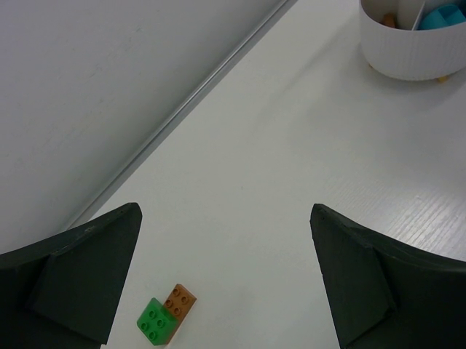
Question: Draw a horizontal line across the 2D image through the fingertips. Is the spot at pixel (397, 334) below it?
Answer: Yes

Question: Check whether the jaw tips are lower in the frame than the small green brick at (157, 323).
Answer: No

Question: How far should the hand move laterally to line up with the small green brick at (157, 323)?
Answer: Left 85 millimetres

